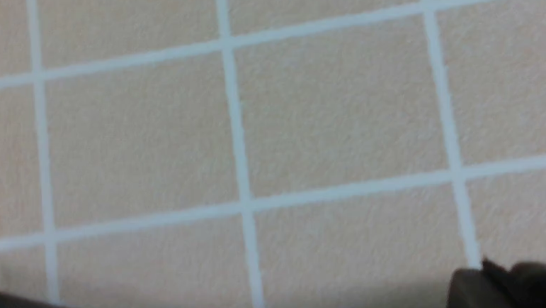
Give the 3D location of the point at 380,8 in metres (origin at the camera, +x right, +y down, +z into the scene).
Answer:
(0.023, -0.031, 0.136)

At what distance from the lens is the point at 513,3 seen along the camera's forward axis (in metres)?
0.13

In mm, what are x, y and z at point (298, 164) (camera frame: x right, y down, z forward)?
(5, 2, 132)

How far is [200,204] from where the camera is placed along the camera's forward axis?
0.442 ft

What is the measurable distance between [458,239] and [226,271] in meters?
0.05

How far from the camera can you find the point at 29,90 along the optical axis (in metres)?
0.15

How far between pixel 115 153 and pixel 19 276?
0.03 meters

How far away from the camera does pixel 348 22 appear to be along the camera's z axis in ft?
0.45

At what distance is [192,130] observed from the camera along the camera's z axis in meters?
0.14

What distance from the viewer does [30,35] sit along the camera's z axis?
14.9 centimetres

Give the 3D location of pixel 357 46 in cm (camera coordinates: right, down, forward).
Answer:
(1.8, -2.3, 13.5)

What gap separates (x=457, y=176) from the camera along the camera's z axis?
129 millimetres

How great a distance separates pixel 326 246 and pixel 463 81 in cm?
4.4

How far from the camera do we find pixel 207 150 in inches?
5.35

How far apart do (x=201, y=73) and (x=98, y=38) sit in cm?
2.6

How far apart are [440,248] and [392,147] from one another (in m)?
0.02

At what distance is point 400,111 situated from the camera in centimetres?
13.2

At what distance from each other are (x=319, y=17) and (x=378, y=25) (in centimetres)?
1.3
